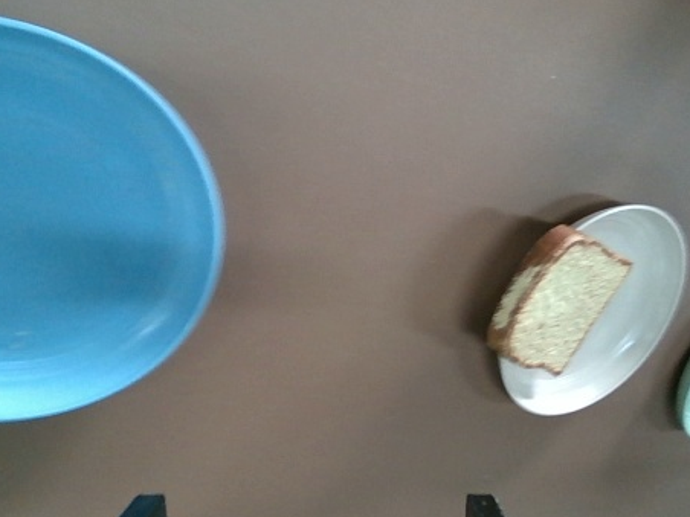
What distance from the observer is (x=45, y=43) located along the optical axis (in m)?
0.257

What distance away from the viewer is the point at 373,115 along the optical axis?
1.173 ft

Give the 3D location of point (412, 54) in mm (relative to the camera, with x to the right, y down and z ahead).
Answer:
(40, -120, 353)

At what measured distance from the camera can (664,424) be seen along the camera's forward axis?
2.170 feet

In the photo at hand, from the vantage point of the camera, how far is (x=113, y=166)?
0.300 metres

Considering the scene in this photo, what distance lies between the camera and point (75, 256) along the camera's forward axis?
310mm

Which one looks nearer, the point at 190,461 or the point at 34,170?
the point at 34,170

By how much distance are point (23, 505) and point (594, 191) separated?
45.8 centimetres

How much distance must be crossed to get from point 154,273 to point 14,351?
8.4 centimetres

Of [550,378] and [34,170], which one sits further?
[550,378]

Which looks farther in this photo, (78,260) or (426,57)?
(426,57)

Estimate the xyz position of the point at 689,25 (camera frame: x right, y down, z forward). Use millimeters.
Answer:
(251, -170, 434)

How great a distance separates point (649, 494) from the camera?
720mm

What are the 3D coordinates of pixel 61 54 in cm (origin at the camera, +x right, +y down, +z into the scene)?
(-12.3, -8.8, 26.2)

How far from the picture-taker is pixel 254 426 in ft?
1.354

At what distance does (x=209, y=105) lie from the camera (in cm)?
31.5

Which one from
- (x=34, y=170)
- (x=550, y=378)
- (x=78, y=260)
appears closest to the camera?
(x=34, y=170)

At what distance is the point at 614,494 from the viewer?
681mm

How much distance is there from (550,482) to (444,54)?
1.524ft

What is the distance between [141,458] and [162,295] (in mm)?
127

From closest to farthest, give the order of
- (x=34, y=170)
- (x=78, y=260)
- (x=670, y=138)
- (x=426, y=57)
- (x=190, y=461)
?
(x=34, y=170), (x=78, y=260), (x=426, y=57), (x=190, y=461), (x=670, y=138)

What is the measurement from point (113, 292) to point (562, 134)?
12.54 inches

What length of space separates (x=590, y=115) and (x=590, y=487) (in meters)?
0.435
